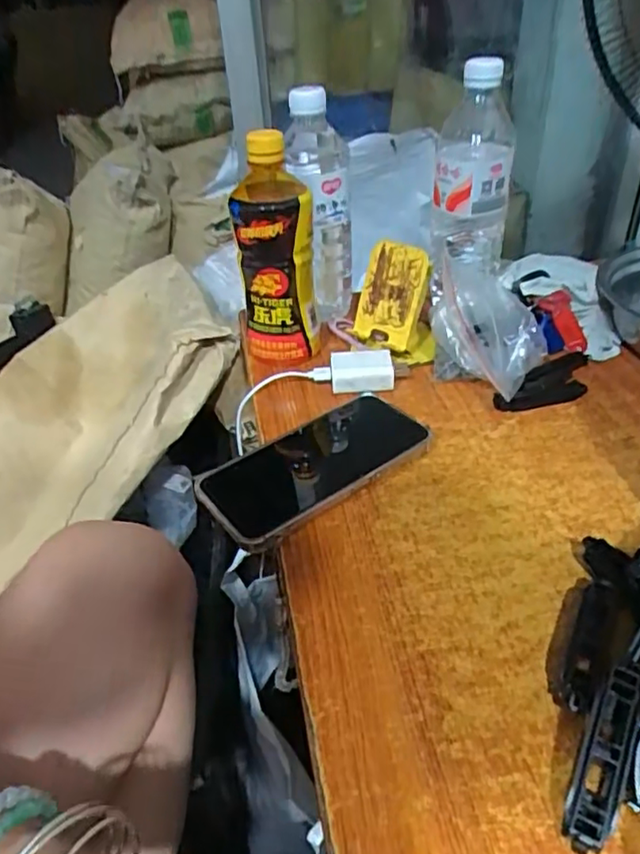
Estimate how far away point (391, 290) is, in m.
0.546
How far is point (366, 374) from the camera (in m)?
0.524
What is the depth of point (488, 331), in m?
0.478
